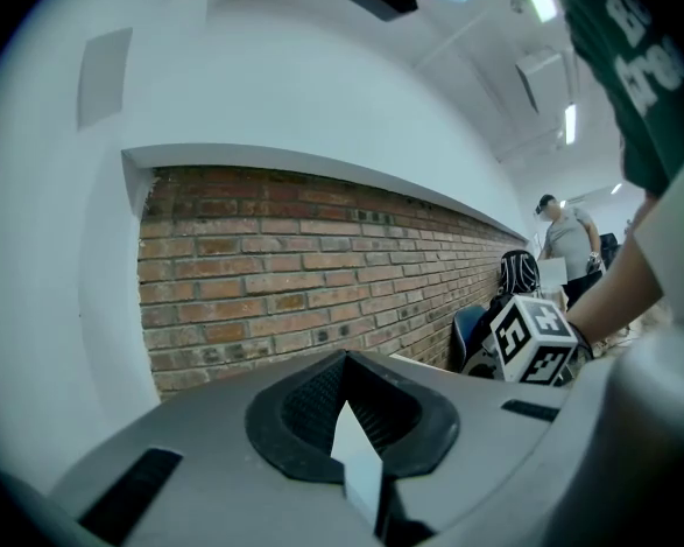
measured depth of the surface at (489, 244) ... 54.6 inches
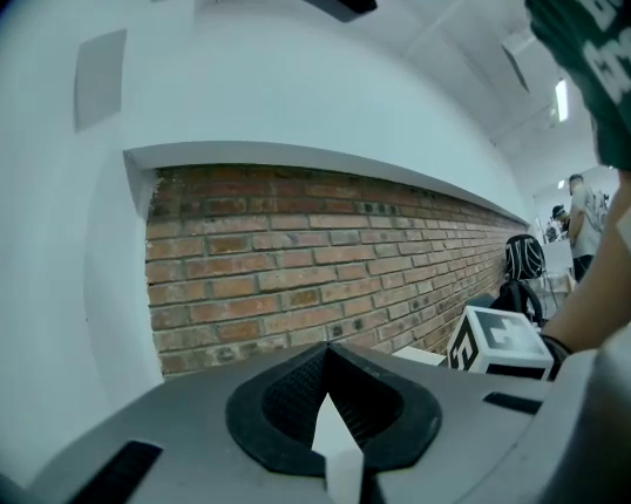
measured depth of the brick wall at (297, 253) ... 20.7 inches
